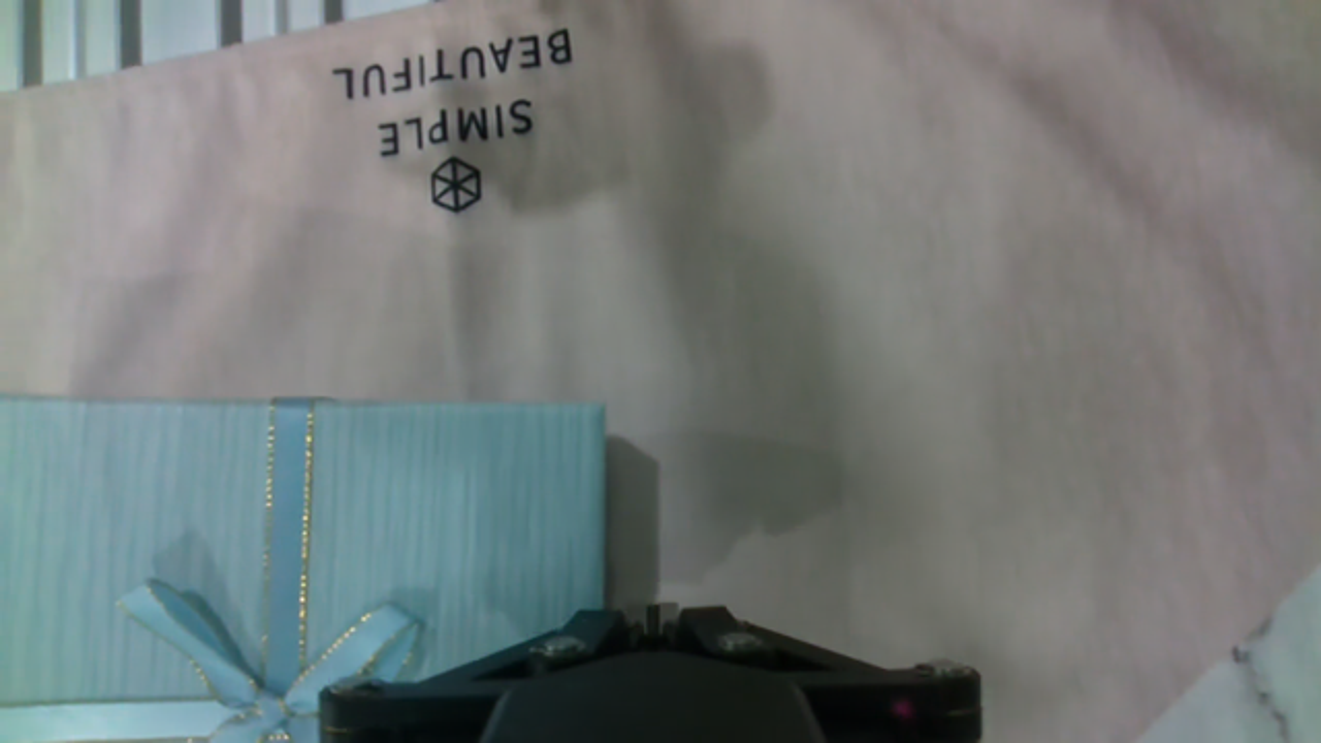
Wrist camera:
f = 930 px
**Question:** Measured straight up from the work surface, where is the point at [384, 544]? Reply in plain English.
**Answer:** Its height is 6 centimeters.

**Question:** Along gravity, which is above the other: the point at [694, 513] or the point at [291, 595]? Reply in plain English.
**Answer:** It's the point at [291, 595].

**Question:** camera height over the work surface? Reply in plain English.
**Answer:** The camera is at 29 centimeters.

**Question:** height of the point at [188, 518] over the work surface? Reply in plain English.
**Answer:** It's 7 centimeters up.

